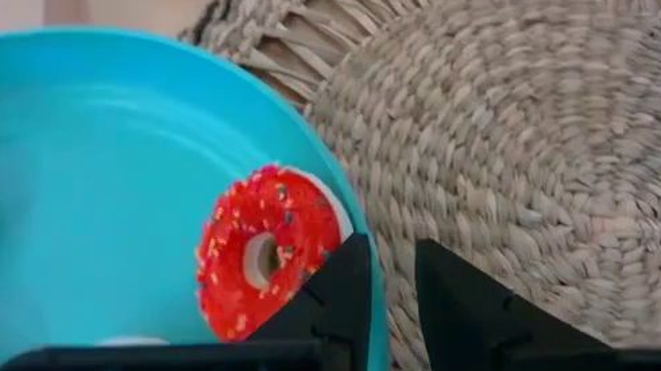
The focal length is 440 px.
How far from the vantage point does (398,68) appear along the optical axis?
0.184 m

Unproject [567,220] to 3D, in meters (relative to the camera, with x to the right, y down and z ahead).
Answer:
(0.089, 0.013, 0.158)

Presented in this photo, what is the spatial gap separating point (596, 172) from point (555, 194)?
22 mm

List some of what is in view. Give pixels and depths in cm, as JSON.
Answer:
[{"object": "red-pink iced donut", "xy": [265, 250], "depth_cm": 12.7}]

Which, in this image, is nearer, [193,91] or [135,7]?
[193,91]

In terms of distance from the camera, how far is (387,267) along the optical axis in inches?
5.86

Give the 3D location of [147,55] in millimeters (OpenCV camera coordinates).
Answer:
(-62, -44, 151)

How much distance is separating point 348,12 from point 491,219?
11.1cm

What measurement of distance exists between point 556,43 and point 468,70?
49 mm

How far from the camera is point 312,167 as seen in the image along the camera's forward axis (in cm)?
13.5

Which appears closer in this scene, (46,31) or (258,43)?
(46,31)

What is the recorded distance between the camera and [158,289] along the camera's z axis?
13.7cm

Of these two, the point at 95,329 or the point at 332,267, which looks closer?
the point at 332,267

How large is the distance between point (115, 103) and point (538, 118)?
0.164 metres

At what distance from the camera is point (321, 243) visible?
111mm

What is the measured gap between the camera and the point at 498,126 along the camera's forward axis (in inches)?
6.88

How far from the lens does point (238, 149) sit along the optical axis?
6.04 inches

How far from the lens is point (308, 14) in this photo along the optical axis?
7.65 inches
